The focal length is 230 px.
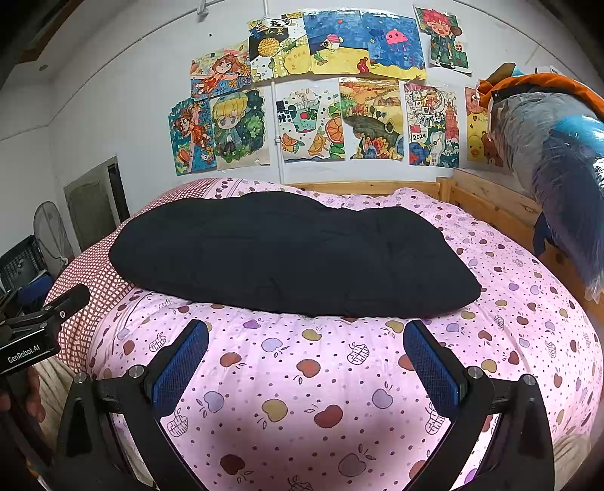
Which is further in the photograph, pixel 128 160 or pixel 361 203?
pixel 128 160

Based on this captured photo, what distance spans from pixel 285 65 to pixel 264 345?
101.1cm

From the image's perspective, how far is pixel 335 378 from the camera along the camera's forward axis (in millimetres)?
164

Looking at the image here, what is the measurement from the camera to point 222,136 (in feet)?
2.97

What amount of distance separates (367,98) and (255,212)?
803 mm

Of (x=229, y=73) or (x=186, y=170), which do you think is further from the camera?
(x=186, y=170)

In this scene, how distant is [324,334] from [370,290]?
0.07 m

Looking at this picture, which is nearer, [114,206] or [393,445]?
[393,445]

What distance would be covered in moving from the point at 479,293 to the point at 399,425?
0.616 ft

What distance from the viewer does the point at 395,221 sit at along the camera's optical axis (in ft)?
1.14

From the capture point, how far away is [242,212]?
0.33m

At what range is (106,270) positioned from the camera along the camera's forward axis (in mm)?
314

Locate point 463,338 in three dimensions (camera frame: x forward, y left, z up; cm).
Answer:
(19.6, -17.2, -8.9)

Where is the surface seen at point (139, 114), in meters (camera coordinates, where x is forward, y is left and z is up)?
(0.859, 0.898, 0.772)

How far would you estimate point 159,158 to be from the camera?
978 mm

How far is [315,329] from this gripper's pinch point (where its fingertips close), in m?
0.10

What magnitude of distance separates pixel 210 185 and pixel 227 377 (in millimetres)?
591

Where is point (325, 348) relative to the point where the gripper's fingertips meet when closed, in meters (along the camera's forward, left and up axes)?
(0.065, -0.019, -0.046)

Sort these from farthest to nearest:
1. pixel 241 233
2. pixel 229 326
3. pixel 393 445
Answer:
pixel 241 233 → pixel 229 326 → pixel 393 445

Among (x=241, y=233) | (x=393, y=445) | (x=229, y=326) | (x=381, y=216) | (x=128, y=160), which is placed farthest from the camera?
(x=128, y=160)

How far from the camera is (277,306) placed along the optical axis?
0.25 metres

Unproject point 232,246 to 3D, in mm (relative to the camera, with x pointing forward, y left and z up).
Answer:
(263, 82, 11)

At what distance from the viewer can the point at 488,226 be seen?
41.9 centimetres

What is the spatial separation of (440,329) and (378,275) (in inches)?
3.83

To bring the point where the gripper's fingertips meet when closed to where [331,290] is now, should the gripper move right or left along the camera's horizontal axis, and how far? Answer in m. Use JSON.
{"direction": "right", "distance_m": 0.028}

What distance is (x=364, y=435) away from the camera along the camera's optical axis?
12.1cm

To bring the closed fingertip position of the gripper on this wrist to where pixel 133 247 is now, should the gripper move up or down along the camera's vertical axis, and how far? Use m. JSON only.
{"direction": "up", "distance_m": 0.049}
